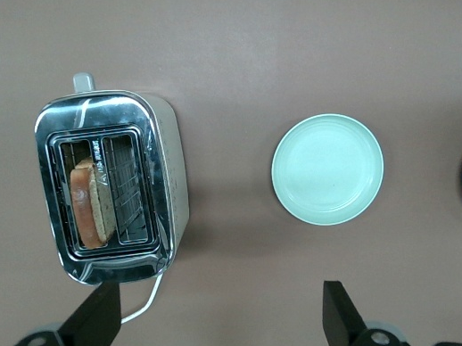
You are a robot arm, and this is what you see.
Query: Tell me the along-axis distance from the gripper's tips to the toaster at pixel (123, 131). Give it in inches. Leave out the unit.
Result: 10.3
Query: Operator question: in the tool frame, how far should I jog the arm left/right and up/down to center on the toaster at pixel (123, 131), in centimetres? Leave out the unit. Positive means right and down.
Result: (-13.7, -7.2)
